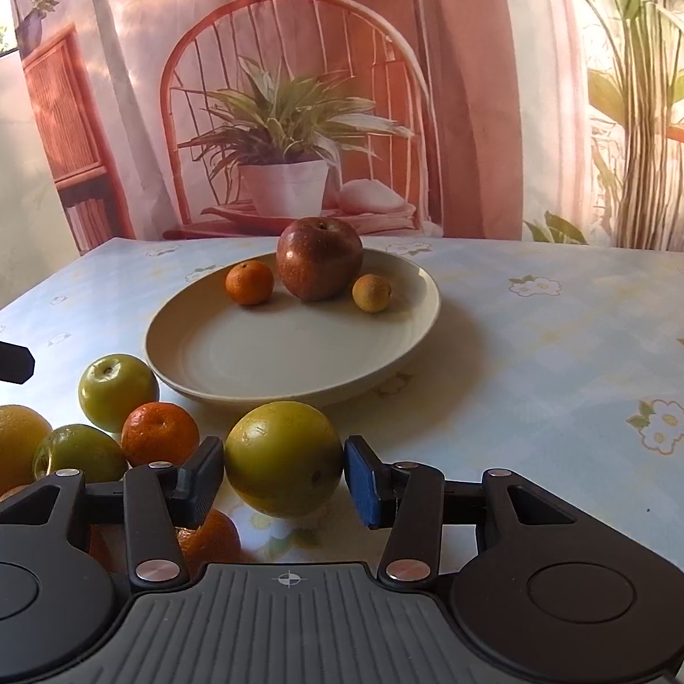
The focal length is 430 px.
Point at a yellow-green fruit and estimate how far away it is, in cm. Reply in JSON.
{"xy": [284, 458], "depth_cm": 12.9}
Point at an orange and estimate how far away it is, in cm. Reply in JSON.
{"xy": [160, 433], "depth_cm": 19.0}
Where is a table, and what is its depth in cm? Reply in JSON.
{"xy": [560, 359], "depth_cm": 22.0}
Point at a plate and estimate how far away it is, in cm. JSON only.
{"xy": [213, 359], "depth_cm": 28.5}
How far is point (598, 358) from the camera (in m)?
0.211
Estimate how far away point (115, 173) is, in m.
0.677
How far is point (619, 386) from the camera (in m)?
0.188
